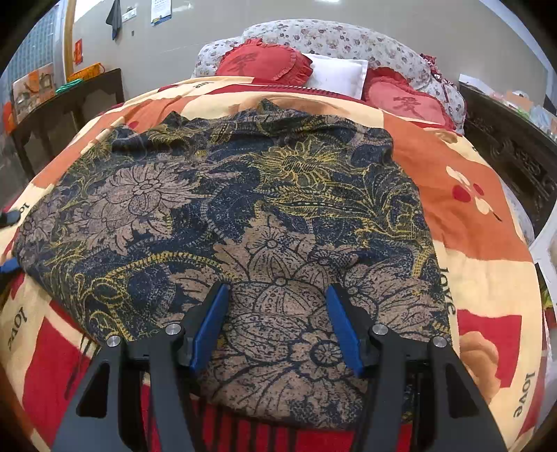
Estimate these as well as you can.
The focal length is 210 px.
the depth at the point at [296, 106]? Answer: 24 centimeters.
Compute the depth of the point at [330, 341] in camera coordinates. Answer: 9 centimeters.
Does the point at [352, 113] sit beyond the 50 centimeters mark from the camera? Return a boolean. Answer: False
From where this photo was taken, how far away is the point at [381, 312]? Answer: 9 centimeters.
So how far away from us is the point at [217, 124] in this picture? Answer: 24 centimeters.
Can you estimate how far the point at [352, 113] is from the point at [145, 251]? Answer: 28 centimeters.
